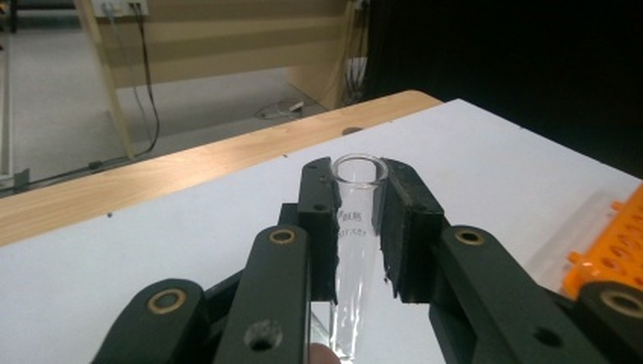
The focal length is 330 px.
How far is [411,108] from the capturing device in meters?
0.61

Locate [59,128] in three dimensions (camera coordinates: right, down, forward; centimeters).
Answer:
(-132.3, -27.0, 165.7)

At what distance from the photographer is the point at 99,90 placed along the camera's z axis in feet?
6.72

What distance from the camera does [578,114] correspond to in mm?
962

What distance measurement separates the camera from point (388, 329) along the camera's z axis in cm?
24.5

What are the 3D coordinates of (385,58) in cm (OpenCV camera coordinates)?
(27.9, -51.7, 137.9)

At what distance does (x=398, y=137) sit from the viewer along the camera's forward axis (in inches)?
19.10

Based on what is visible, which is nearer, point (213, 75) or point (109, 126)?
point (213, 75)

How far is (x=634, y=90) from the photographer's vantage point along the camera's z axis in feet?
2.78

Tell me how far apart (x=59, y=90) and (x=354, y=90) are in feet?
5.89

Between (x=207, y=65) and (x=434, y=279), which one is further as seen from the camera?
(x=207, y=65)

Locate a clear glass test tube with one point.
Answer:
(357,228)

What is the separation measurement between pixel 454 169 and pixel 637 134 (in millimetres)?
800

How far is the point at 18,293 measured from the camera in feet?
0.78

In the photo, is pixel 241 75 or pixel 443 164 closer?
pixel 443 164

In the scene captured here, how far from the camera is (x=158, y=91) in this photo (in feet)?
6.53

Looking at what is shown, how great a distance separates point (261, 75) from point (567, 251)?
222.3 cm

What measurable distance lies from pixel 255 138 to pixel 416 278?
1.392ft
